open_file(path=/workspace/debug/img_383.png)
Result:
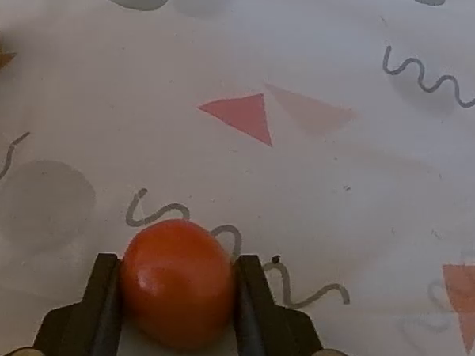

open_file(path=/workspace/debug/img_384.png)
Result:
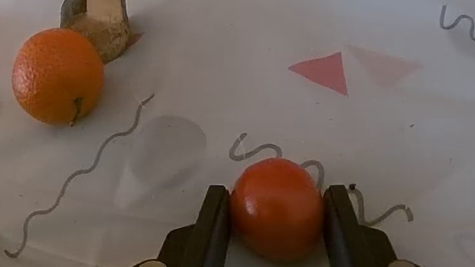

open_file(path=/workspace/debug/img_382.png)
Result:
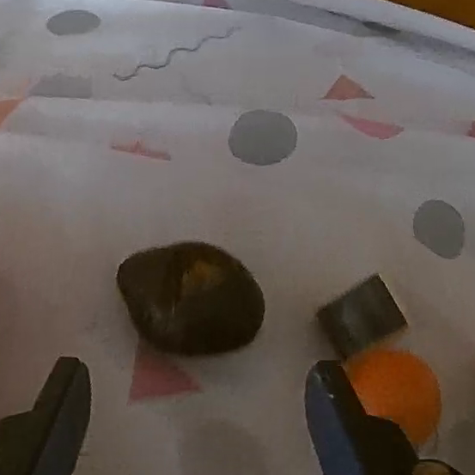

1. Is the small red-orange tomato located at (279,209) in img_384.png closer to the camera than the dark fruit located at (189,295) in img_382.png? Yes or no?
Yes.
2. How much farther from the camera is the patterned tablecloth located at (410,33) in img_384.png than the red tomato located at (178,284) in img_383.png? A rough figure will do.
7 cm.
